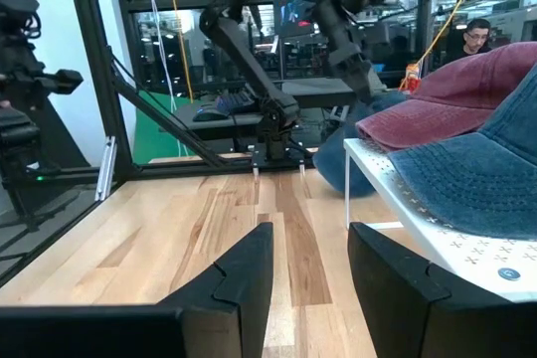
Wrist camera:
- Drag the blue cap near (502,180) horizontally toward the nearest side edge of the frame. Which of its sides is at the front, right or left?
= right
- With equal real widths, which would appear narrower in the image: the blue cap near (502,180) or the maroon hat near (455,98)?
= the maroon hat
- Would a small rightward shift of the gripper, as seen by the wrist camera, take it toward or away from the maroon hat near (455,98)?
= toward
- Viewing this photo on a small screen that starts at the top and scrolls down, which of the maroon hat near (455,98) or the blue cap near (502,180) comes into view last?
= the blue cap
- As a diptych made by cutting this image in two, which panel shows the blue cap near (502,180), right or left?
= right
